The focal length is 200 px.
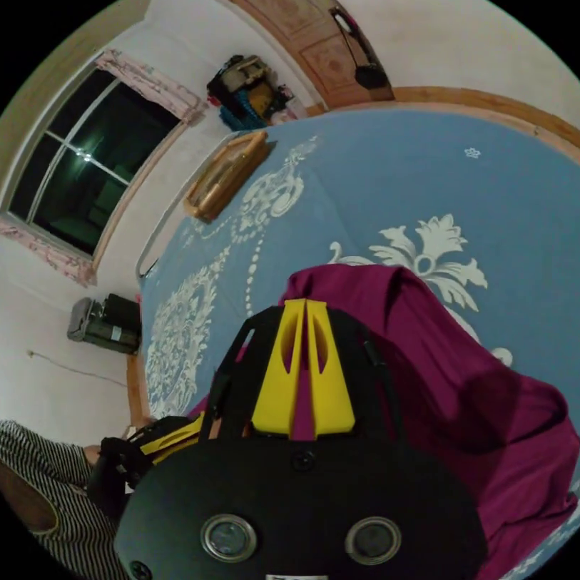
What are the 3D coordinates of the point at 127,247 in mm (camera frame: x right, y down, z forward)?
(-3124, -872, 3123)

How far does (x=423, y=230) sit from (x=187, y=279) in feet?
2.660

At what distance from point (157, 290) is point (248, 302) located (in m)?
0.822

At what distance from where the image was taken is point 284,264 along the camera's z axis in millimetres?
461

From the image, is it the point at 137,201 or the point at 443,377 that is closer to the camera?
the point at 443,377

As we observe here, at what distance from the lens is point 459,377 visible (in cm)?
16.1

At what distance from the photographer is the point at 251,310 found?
1.555ft

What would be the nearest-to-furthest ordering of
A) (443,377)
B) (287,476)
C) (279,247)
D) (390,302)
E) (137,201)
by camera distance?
(287,476) → (443,377) → (390,302) → (279,247) → (137,201)

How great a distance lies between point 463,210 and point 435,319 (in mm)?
190

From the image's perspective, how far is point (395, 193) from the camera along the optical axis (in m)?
0.330

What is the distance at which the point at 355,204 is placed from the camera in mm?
389

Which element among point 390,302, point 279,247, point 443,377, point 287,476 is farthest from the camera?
point 279,247

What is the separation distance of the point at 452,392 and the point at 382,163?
1.509ft

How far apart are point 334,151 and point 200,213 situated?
2.057 feet

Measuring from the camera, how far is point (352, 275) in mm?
299

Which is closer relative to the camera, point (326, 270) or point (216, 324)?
point (326, 270)

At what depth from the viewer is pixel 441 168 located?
0.912 ft

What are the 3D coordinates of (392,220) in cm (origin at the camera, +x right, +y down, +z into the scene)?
(18.2, -13.0, 32.4)

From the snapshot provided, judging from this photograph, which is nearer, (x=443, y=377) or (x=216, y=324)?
(x=443, y=377)

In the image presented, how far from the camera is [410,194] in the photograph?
30.7 cm

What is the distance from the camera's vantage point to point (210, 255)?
28.69 inches

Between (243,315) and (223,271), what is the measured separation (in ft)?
0.672

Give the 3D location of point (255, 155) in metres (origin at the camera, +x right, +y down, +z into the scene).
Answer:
(-0.159, -0.604, 0.792)
